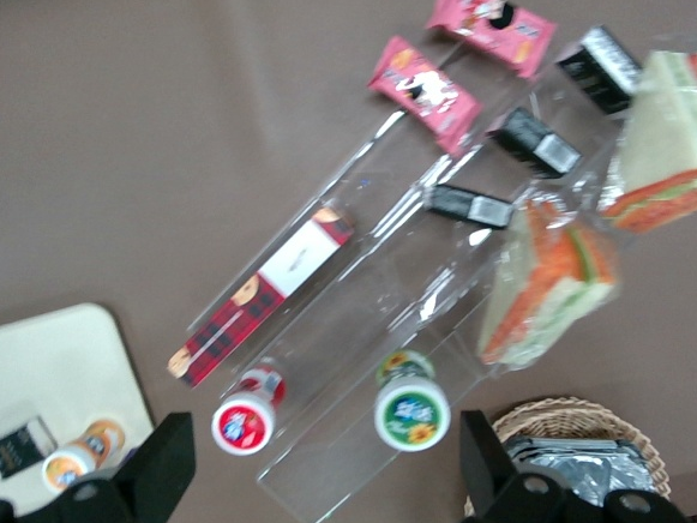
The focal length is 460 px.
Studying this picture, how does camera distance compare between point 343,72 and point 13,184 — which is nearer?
point 343,72

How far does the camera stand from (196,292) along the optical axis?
585mm

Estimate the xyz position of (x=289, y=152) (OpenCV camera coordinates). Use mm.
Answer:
(-70, -129, 552)

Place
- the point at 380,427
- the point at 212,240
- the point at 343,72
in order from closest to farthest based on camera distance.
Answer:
the point at 380,427 < the point at 343,72 < the point at 212,240

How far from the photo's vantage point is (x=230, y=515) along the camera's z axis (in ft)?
2.065

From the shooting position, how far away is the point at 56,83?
558 mm

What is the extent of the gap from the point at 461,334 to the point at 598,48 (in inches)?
13.24

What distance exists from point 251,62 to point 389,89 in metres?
0.178

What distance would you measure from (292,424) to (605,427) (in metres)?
0.380

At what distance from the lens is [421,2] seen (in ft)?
1.696

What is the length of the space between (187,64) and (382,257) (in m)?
0.324

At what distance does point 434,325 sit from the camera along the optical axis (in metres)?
0.570

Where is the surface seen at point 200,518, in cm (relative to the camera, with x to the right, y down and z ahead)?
(-20.1, 35.1, 63.3)

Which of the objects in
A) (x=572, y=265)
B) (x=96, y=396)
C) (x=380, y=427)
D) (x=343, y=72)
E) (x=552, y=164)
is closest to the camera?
(x=572, y=265)

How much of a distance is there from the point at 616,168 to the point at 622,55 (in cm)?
9.8

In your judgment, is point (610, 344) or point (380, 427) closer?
point (380, 427)

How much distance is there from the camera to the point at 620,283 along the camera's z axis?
54.9 centimetres

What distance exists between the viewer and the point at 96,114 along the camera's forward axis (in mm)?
560

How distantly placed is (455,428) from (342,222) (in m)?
0.320

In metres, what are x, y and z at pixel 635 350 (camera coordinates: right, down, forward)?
(0.355, 0.111, 0.560)

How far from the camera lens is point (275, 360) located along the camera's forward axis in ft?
1.938

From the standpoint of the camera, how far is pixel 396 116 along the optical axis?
537mm

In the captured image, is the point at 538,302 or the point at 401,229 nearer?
the point at 538,302
